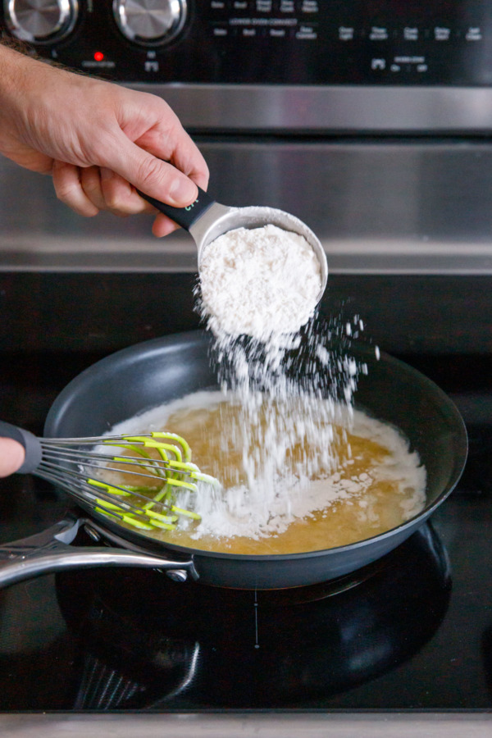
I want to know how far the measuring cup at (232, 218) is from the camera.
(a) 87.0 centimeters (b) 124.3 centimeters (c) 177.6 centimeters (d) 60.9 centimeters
d
